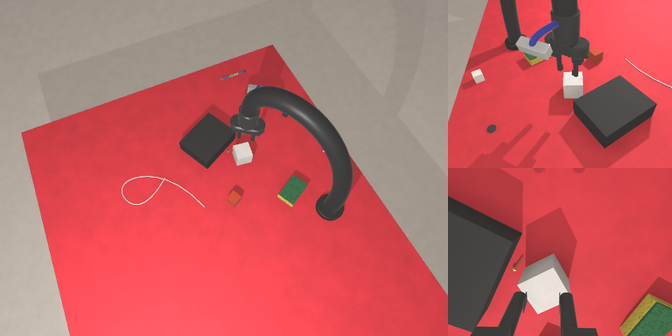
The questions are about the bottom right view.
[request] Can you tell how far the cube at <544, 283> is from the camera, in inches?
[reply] 7.5
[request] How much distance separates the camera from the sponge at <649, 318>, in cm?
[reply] 24.8
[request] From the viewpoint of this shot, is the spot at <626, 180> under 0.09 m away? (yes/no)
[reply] no
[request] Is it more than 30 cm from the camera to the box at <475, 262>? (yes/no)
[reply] no
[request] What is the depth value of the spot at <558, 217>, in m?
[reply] 0.217
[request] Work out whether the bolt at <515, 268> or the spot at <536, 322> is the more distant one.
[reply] spot at <536, 322>
